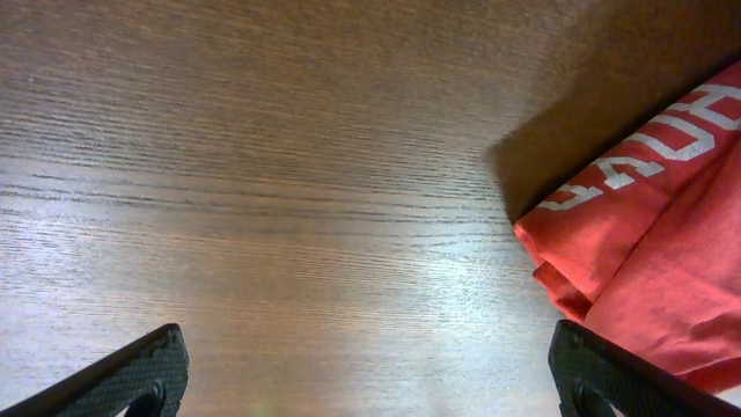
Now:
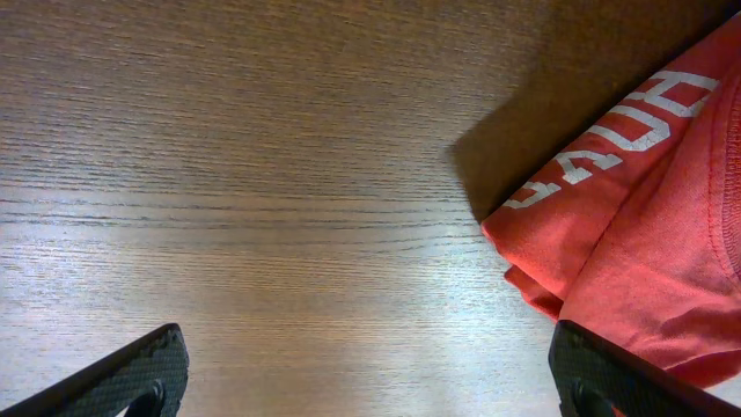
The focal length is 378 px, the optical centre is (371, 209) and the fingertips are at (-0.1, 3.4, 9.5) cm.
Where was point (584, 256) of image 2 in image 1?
[620, 259]
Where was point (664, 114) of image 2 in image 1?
[709, 125]
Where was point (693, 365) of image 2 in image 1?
[717, 368]
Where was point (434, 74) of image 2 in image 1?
[489, 75]
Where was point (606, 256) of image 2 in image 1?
[644, 260]
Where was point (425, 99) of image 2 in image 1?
[477, 98]
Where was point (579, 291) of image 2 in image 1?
[612, 292]
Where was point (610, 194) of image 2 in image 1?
[651, 200]
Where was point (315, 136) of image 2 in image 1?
[365, 128]
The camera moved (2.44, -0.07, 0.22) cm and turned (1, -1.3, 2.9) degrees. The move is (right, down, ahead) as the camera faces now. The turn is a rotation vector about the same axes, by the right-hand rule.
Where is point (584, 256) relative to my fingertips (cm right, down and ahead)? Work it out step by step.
Match in image 1: (620, 259)
Lens distortion: small
Corrected for the turn = (620, 259) rotated by (-1, 1.3, -2.9) degrees = (635, 253)
Disparity in x = 635 − 584 = 51 px
Pixels from centre = 635 − 371 = 264 px
Depth = (focal length × move right − pixels from centre × move ahead) / disparity = (378 × 2.44 − 264 × 0.22) / 51 = (922.32 − 58.08) / 51 = 864.24 / 51 = 16.9 cm
Right of the camera = (x − centre x) × depth / focal length = (584 − 371) × 16.9 / 378 = 9.5 cm
Down from the camera = (y − centre y) × depth / focal length = (256 − 209) × 16.9 / 378 = 2.1 cm
From the fingertips = (right, down, depth) − fingertips = (9.5, 2.1, 16.9) − (-0.1, 3.4, 9.5) = (9.6, -1.3, 7.4) cm
If I closed now, would that point be between the fingertips? no
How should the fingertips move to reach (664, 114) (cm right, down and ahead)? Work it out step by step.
Match in image 1: (709, 125)
Lens distortion: small
Corrected for the turn = (709, 125) rotated by (-1, 1.3, -2.9) degrees = (719, 113)
Disparity in x = 719 − 664 = 55 px
Pixels from centre = 719 − 371 = 348 px
Depth = (focal length × move right − pixels from centre × move ahead) / disparity = (378 × 2.44 − 348 × 0.22) / 55 = (922.32 − 76.56) / 55 = 845.76 / 55 = 15.4 cm
Right of the camera ≈ 12.1 cm
Down from the camera ≈ -4.0 cm
From the fingertips = (right, down, depth) − fingertips = (12.1, -4.0, 15.4) − (-0.1, 3.4, 9.5) = (12.2, -7.4, 5.9) cm
If I closed now, would that point be between the fingertips? no
